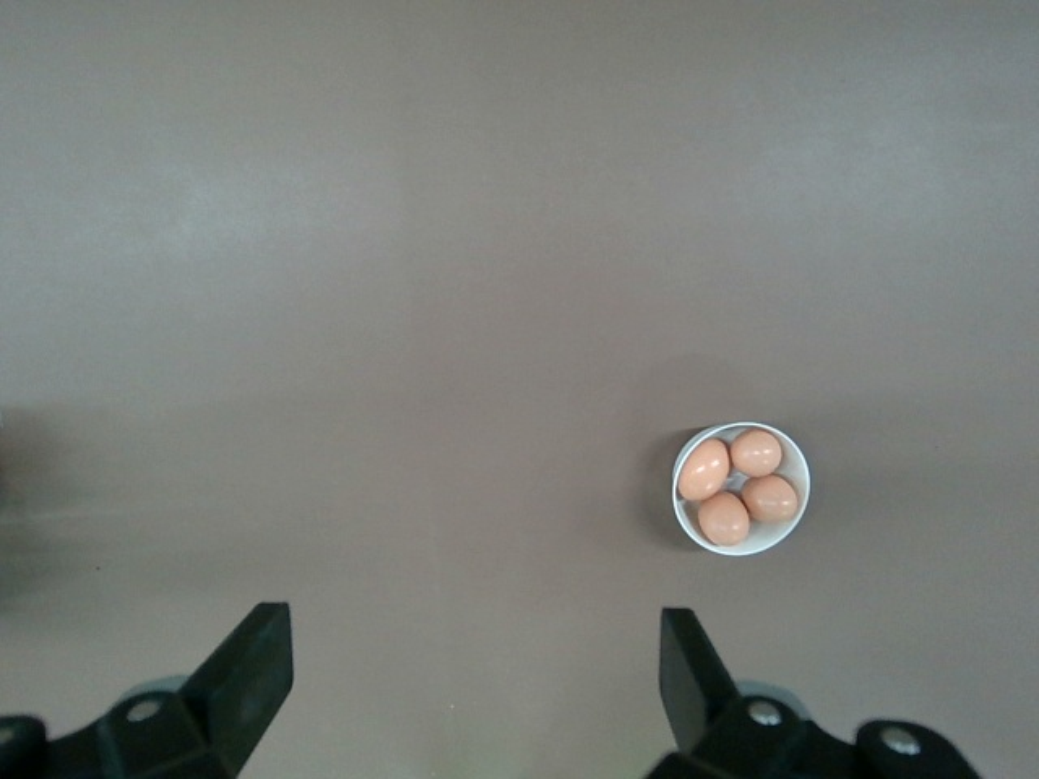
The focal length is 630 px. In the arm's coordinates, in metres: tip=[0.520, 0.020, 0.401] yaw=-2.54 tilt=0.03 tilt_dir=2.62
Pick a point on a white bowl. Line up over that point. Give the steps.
White bowl: at (767, 534)
Spot straight below the gripper: (502, 396)
Error right in the image ~ 0.229 m
Error up in the image ~ -0.120 m
Image right, in the arm's axes = (cos(yaw), sin(yaw)) = (cos(-2.54), sin(-2.54)) = (-0.824, -0.566)
Image up, in the arm's axes = (-sin(yaw), cos(yaw)) = (0.566, -0.824)
Move = error right * image right + error up * image up = 0.229 * (-0.824, -0.566) + (-0.120) * (0.566, -0.824) = (-0.257, -0.031) m
New position = tip + move = (0.520, 0.020) + (-0.257, -0.031) = (0.263, -0.011) m
Length of the move = sqrt((-0.257)**2 + (-0.031)**2) = 0.259 m
Lined up before the move (within 0.02 m)? 0.259 >= 0.02, so no
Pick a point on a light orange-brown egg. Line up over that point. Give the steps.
Light orange-brown egg: at (770, 499)
Spot straight below the gripper: (502, 396)
Error right in the image ~ 0.228 m
Error up in the image ~ -0.086 m
Image right, in the arm's axes = (cos(yaw), sin(yaw)) = (cos(-2.54), sin(-2.54)) = (-0.824, -0.566)
Image up, in the arm's axes = (-sin(yaw), cos(yaw)) = (0.566, -0.824)
Move = error right * image right + error up * image up = 0.228 * (-0.824, -0.566) + (-0.086) * (0.566, -0.824) = (-0.237, -0.058) m
New position = tip + move = (0.520, 0.020) + (-0.237, -0.058) = (0.283, -0.038) m
Length of the move = sqrt((-0.237)**2 + (-0.058)**2) = 0.244 m
Lined up before the move (within 0.02 m)? 0.244 >= 0.02, so no
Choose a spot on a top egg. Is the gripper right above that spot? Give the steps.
Top egg: at (755, 450)
Spot straight below the gripper: (502, 396)
Error right in the image ~ 0.214 m
Error up in the image ~ -0.043 m
Image right, in the arm's axes = (cos(yaw), sin(yaw)) = (cos(-2.54), sin(-2.54)) = (-0.824, -0.566)
Image up, in the arm's axes = (-sin(yaw), cos(yaw)) = (0.566, -0.824)
Move = error right * image right + error up * image up = 0.214 * (-0.824, -0.566) + (-0.043) * (0.566, -0.824) = (-0.201, -0.086) m
New position = tip + move = (0.520, 0.020) + (-0.201, -0.086) = (0.319, -0.066) m
Length of the move = sqrt((-0.201)**2 + (-0.086)**2) = 0.219 m
Lined up (within 0.02 m)? 0.219 >= 0.02, so no
